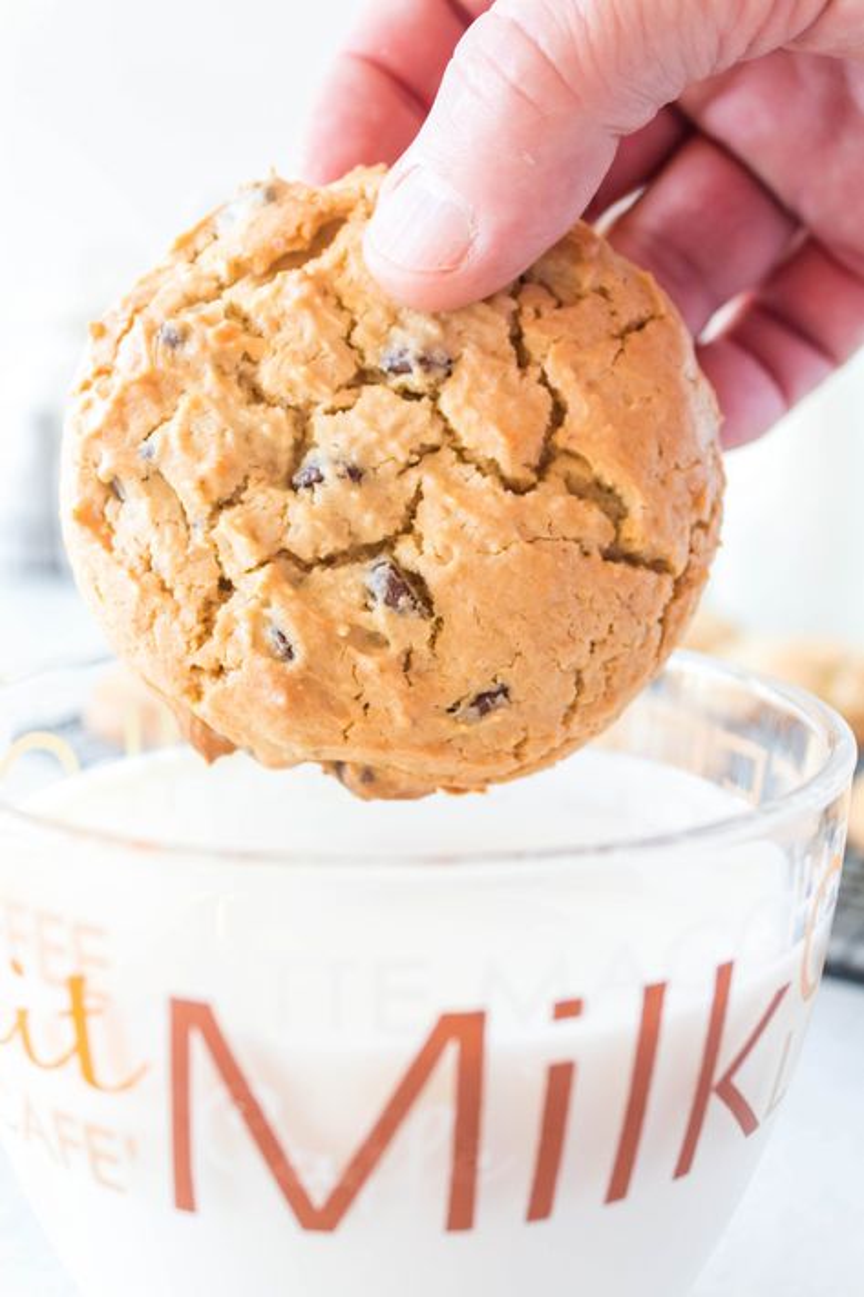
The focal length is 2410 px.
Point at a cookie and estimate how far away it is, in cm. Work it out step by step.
Position in the image: (388, 499)
Endpoints: (70, 433), (705, 559)
Size in the image = √((705 - 70)² + (559 - 433)²) = 647 px
True size ≈ 8.3 cm
Depth = focal length · true size / size in the image = 2410 · 8.3 / 647 = 30.9 cm
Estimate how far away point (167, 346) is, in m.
0.312
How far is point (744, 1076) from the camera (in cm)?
31.0
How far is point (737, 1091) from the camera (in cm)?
31.0
